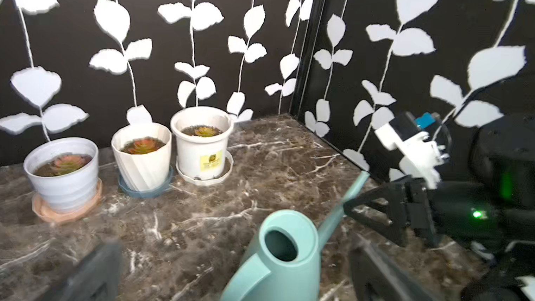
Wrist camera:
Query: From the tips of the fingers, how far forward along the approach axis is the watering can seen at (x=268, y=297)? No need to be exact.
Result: 0.12 m
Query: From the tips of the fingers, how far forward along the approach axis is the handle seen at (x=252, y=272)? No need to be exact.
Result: 0.13 m
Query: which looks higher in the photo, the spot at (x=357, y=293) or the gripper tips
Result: The gripper tips
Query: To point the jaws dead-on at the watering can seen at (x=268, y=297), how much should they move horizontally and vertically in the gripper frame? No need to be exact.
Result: Right: 0.04 m, down: 0.26 m
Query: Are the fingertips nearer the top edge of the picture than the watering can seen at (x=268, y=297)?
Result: Yes
